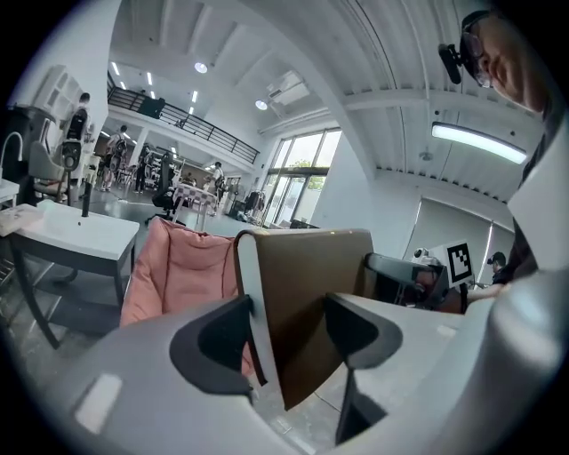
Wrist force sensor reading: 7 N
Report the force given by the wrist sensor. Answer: The wrist force sensor reads 7 N.
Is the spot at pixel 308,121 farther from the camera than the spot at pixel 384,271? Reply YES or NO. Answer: YES
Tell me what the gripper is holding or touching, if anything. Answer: It is holding a flat brown object with a pale edge.
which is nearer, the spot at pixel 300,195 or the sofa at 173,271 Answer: The sofa at 173,271
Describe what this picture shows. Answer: A wide-angle view from a gripper shows a flat brown object between dark jaws, with a pink padded chair, a white table and a person at the upper right in a large white room.
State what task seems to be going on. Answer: A flat brown object seems to be being picked up or moved with a gripper.
